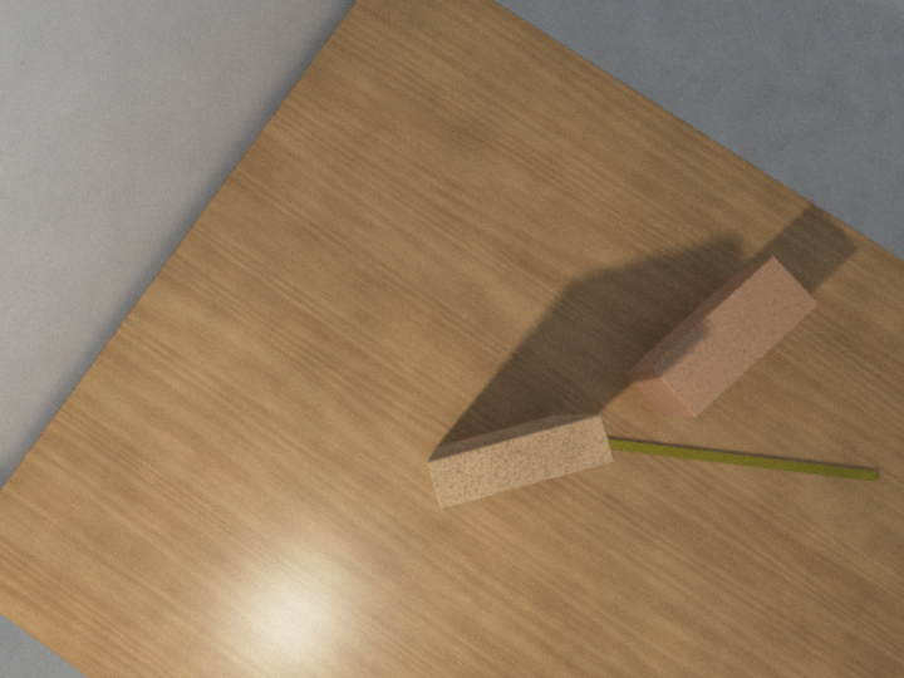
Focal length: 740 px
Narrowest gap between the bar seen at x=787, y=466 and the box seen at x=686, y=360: 24mm
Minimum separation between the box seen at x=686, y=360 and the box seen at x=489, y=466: 73mm
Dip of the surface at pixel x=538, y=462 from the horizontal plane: 0°
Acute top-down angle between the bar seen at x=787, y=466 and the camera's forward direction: 83°
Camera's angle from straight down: 6°
